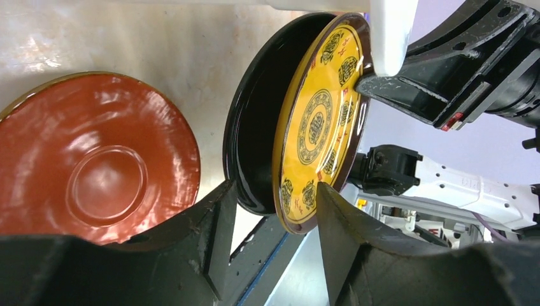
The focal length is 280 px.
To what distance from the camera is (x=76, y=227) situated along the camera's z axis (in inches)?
5.28

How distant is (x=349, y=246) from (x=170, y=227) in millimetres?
54

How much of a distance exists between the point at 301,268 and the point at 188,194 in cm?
36.1

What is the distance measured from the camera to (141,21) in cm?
16.1

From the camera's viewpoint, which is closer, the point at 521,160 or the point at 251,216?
the point at 251,216

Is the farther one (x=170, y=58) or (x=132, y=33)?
(x=170, y=58)

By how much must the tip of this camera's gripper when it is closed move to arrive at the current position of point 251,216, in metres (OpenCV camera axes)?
(-0.026, 0.053, 0.166)

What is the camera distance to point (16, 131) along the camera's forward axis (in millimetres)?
103

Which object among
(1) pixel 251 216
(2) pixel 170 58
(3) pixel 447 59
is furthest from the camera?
(1) pixel 251 216

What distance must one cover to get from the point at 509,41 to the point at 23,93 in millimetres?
299

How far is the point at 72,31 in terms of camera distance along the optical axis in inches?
5.16

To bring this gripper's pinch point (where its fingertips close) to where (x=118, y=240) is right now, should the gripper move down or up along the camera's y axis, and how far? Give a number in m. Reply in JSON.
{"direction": "down", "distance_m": 0.030}

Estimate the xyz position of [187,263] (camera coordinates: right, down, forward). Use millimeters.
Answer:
(-22, 27, 68)

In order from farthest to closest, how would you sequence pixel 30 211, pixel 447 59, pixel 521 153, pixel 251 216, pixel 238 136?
1. pixel 521 153
2. pixel 251 216
3. pixel 447 59
4. pixel 238 136
5. pixel 30 211

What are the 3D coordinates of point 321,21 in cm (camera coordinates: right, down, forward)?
(2.8, -7.6, 16.0)

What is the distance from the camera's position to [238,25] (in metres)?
0.24

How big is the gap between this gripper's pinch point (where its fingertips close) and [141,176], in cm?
8.2

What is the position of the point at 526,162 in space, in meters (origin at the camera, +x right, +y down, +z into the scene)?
(0.614, 0.022, 0.664)

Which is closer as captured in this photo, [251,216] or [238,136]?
[238,136]

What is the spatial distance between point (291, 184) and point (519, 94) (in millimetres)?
213

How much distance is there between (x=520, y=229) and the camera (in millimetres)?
447

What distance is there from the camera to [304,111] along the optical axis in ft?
0.57

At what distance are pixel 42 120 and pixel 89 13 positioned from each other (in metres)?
0.06

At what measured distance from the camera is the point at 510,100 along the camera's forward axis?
0.23 meters

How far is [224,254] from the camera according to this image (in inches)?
4.55

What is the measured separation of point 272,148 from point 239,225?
0.17 metres

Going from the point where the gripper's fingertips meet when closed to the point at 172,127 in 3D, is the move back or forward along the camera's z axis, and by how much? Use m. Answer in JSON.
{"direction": "forward", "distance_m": 0.023}
